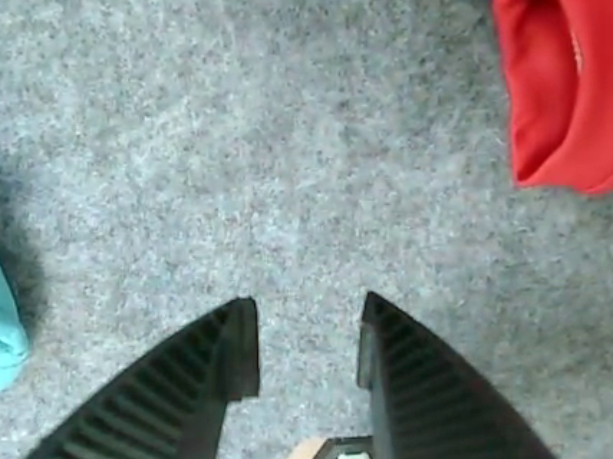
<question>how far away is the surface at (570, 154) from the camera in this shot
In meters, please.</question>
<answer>0.15m</answer>
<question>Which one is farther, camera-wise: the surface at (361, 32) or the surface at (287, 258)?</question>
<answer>the surface at (287, 258)</answer>
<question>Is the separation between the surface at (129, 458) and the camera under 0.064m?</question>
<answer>no</answer>
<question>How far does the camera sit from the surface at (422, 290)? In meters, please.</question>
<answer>0.20m</answer>
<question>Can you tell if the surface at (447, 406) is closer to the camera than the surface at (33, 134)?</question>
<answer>yes</answer>
